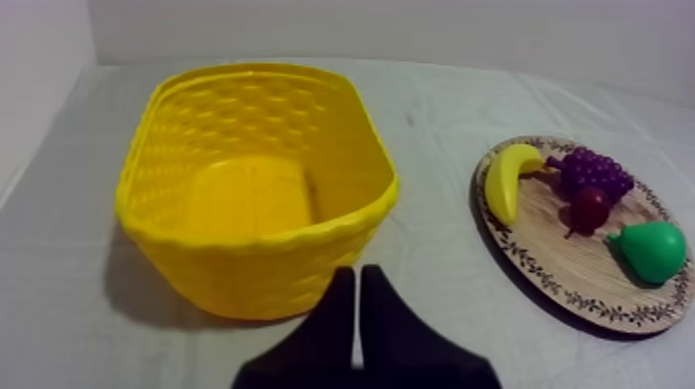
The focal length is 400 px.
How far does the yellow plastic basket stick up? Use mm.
115 millimetres

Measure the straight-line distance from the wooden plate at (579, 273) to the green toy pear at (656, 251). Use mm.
96 millimetres

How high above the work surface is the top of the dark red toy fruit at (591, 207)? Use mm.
47 millimetres

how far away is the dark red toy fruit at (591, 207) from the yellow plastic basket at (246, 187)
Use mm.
379 millimetres

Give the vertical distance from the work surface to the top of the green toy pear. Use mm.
63 millimetres

